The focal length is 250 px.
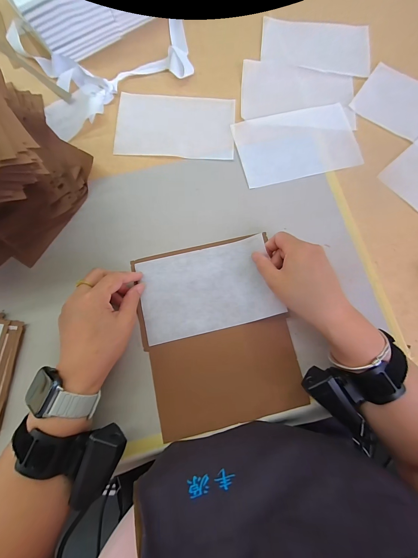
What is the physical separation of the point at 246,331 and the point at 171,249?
15.0 centimetres

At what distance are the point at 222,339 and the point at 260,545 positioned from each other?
188 mm

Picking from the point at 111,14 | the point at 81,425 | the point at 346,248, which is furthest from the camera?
the point at 111,14

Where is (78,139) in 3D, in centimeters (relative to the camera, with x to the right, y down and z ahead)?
(-19.8, -21.1, 38.2)

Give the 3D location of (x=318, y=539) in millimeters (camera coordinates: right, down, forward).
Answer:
(67, 160, 155)

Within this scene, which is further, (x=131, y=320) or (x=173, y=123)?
(x=173, y=123)

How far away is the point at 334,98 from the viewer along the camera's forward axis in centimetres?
40.0

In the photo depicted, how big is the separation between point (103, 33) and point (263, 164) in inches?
12.76

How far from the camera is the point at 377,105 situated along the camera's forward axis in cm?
39.0

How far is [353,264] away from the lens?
343 millimetres

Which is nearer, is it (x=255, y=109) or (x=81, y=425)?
(x=81, y=425)

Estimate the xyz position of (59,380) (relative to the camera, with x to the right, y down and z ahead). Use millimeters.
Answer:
(-149, 100, 249)

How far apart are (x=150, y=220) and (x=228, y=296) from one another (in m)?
0.15

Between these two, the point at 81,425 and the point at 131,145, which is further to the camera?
the point at 131,145

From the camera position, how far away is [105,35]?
39.3 centimetres

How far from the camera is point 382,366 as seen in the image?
25.1 centimetres

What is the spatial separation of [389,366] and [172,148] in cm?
40.0

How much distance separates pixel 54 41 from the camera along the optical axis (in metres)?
0.37

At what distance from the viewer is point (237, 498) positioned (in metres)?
0.19

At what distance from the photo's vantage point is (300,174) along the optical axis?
374 mm

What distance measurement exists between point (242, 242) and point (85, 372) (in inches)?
9.44

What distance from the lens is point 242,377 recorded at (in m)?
0.31

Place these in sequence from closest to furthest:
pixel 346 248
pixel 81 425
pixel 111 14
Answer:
pixel 81 425 → pixel 346 248 → pixel 111 14
